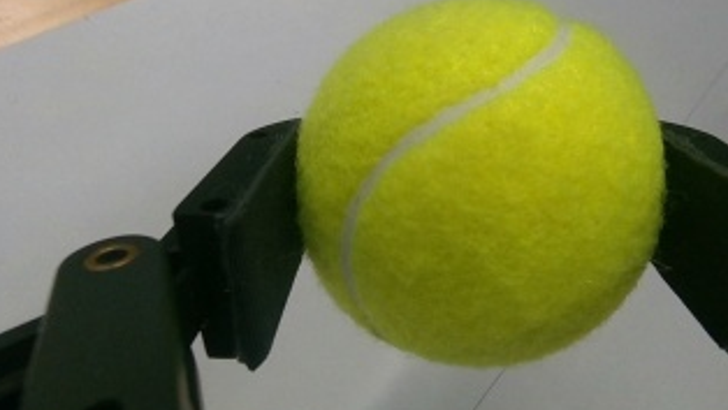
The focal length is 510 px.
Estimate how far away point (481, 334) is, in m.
0.084
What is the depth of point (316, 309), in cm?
20.9
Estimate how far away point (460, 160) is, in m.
0.076
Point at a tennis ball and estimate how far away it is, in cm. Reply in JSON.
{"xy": [478, 147], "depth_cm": 7.6}
